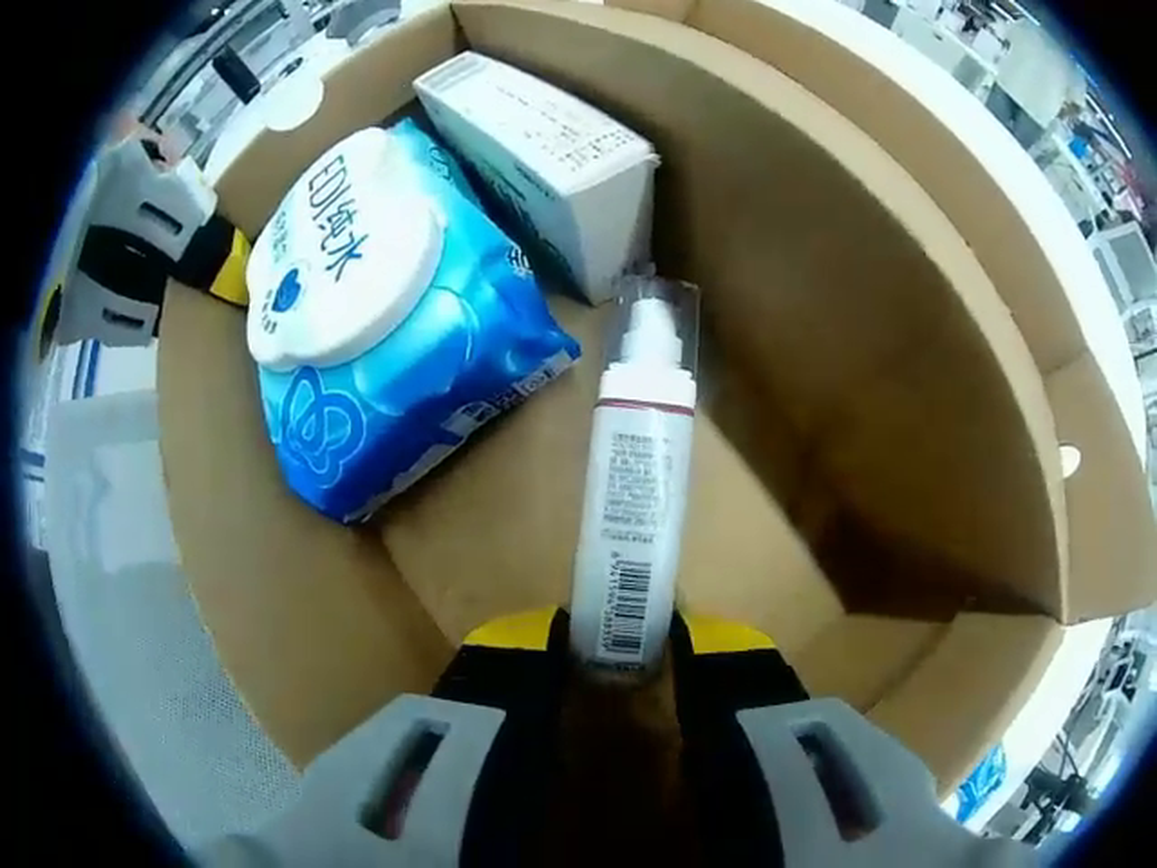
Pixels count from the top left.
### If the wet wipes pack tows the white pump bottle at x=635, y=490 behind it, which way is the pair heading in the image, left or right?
left

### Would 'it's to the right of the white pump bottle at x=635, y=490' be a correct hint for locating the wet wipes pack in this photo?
no

